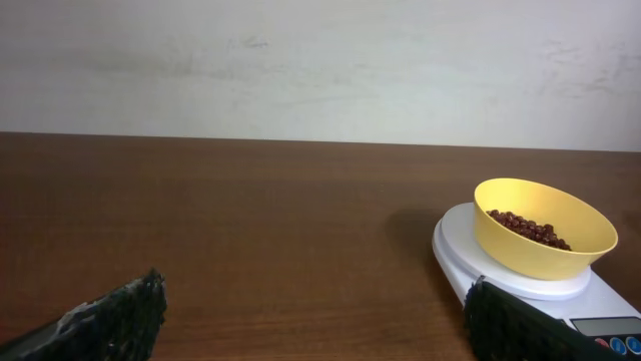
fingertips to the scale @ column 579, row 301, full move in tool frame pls Right 23.8 cm, down 15.7 cm, forward 14.6 cm.
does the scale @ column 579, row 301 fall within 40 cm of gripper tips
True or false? True.
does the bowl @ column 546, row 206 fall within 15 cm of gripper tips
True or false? False.
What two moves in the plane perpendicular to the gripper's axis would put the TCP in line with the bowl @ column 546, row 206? Right 24.2 cm, down 10.4 cm.
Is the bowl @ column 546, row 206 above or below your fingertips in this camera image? Above.
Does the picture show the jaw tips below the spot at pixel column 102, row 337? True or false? False.
